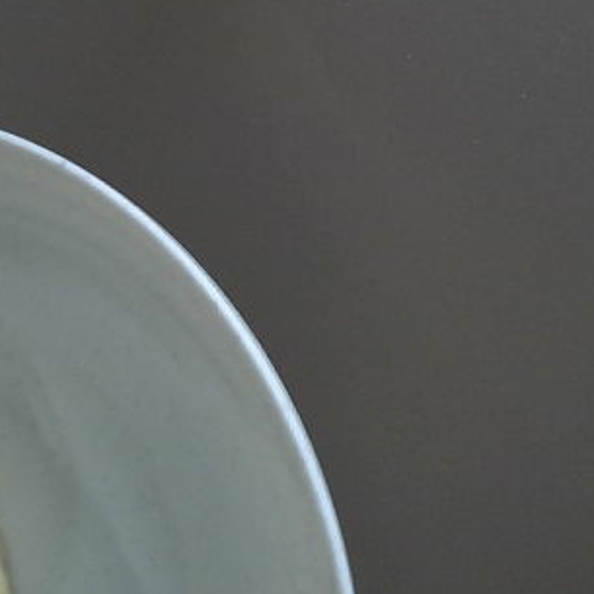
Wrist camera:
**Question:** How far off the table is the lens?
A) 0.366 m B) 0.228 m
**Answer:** A

